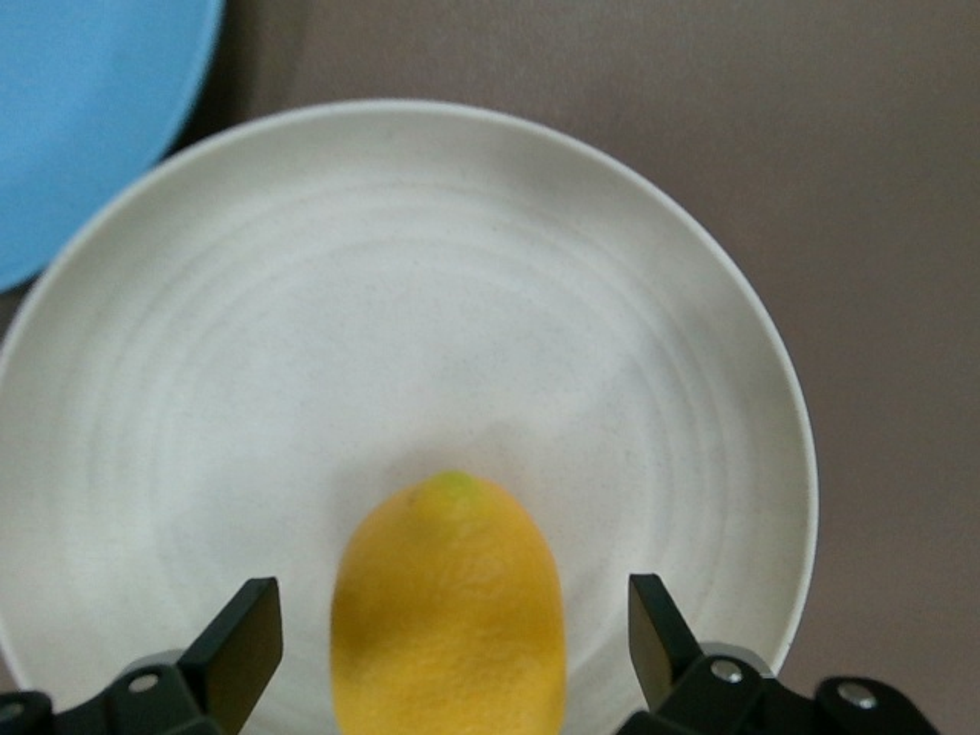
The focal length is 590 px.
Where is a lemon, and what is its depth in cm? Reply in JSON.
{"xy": [447, 628], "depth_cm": 12.7}
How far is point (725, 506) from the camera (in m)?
0.170
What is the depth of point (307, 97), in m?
0.161
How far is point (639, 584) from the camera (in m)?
0.141
